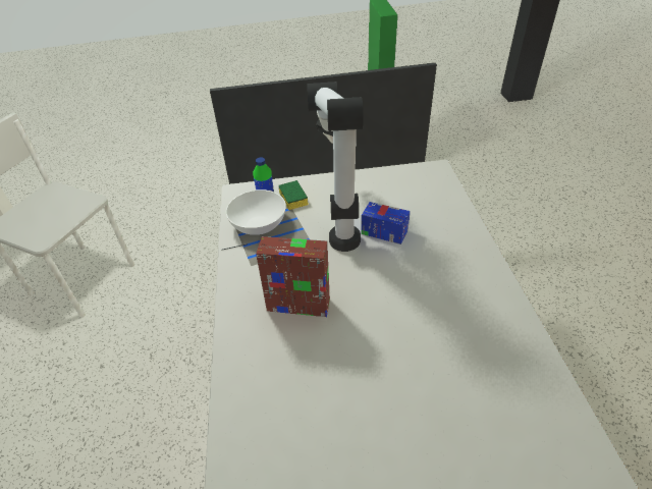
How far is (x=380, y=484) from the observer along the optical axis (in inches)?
37.16

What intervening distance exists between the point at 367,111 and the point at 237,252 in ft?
2.687

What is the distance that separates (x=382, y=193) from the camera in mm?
1630

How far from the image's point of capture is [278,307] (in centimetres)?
124.9

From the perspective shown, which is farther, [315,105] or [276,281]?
[315,105]

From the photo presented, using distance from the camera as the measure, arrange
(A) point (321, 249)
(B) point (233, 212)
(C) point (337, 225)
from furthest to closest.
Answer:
1. (B) point (233, 212)
2. (C) point (337, 225)
3. (A) point (321, 249)

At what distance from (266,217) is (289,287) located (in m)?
0.427

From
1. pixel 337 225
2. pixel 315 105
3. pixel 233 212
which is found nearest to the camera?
pixel 315 105

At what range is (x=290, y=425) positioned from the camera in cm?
103.4

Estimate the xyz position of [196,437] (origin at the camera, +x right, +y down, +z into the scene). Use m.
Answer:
(-0.509, 0.758, 1.825)

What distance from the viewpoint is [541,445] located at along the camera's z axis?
0.997 metres

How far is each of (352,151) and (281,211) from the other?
42.9cm

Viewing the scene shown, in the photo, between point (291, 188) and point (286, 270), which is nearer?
point (286, 270)

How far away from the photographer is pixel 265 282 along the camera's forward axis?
1189mm

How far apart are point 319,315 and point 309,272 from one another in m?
0.162

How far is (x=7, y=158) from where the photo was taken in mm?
2107

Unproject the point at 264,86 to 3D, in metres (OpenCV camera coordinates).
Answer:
(-0.228, -0.588, 1.746)

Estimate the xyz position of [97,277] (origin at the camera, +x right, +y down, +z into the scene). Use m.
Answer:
(-1.238, 0.180, 2.479)

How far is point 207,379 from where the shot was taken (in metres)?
2.012

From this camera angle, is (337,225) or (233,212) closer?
(337,225)

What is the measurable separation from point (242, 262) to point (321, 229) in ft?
0.892

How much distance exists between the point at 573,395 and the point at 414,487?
41.4 cm

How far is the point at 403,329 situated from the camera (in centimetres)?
121.4
